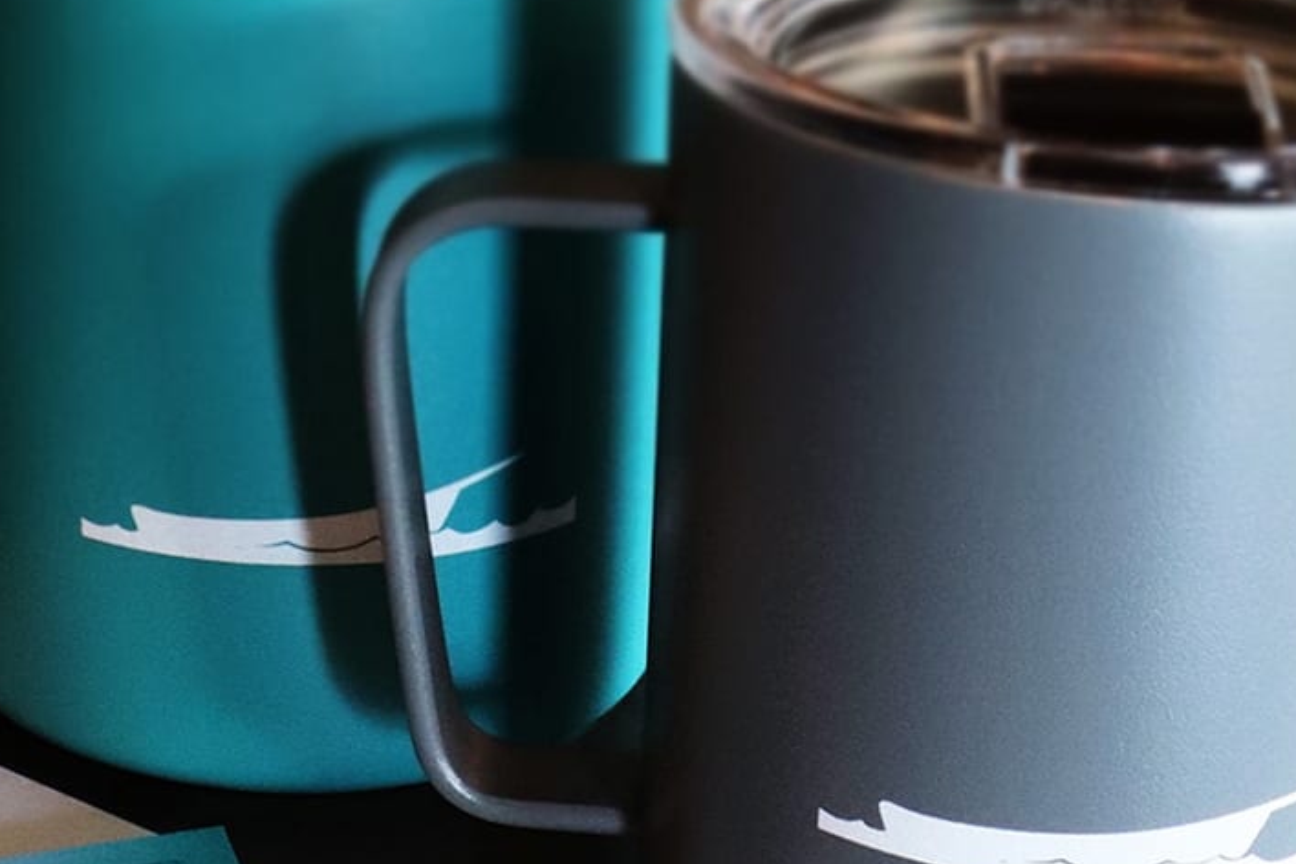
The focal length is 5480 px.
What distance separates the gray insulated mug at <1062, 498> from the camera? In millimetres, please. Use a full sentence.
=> Along the camera's viewing axis, the gray insulated mug at <1062, 498> is 512 millimetres out.
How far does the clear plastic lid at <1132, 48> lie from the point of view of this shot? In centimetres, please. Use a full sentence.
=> Looking through the camera, the clear plastic lid at <1132, 48> is about 54.8 centimetres away.
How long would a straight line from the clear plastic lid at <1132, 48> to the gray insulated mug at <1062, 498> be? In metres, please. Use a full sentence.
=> A string stretched from the clear plastic lid at <1132, 48> to the gray insulated mug at <1062, 498> would measure 0.057 metres.
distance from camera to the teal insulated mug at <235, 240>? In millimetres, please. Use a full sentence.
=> Relative to the camera, the teal insulated mug at <235, 240> sits at a depth of 572 millimetres.
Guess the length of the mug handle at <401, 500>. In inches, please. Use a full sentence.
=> The longest measurement of the mug handle at <401, 500> is around 2.6 inches.
